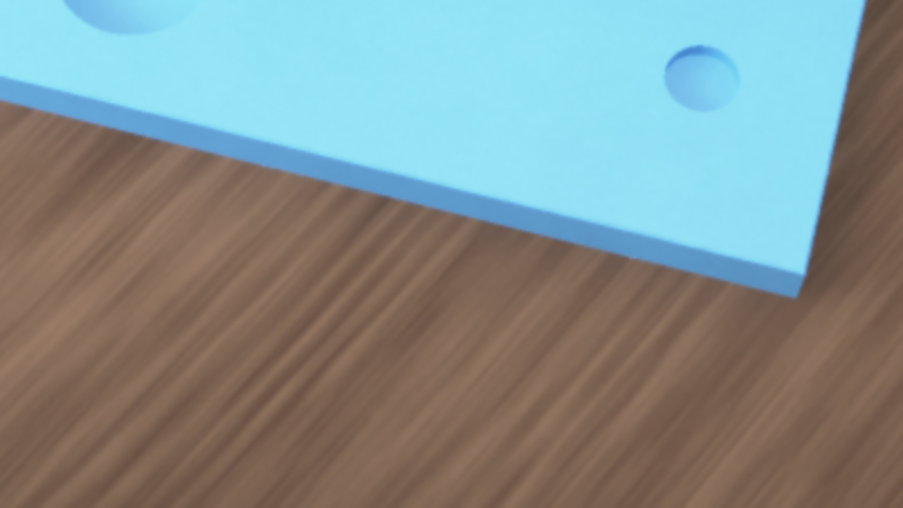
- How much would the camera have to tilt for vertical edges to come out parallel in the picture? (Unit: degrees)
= 65
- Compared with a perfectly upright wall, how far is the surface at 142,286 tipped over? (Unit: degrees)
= 90
